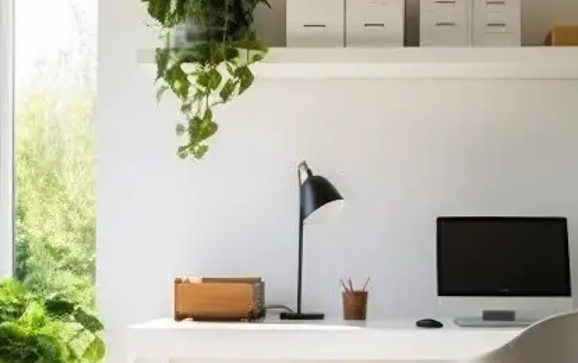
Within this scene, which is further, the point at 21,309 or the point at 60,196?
the point at 60,196

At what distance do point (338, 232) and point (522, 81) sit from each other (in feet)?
2.78

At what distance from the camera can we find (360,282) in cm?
378

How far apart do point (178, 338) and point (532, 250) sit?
1.20 m

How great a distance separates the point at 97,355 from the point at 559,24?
76.5 inches

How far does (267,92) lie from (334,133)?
0.28 m

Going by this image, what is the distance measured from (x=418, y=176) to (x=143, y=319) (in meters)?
1.12

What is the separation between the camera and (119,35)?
155 inches

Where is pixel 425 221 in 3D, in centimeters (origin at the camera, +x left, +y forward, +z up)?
(-49, 378, -14)

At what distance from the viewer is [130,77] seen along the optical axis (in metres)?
3.91

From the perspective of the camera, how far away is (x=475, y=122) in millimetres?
3786

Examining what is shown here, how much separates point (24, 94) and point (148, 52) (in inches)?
28.7

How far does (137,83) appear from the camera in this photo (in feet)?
12.8

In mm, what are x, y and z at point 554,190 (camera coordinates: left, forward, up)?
(-949, 3746, -31)

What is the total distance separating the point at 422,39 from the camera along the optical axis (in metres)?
3.59

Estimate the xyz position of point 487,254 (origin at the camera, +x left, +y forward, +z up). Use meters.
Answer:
(-0.66, 3.48, -0.24)

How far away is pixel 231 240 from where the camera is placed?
3846mm

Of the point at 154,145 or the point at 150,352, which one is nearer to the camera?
the point at 150,352

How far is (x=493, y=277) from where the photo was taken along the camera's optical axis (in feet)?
11.3

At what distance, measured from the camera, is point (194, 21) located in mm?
3547
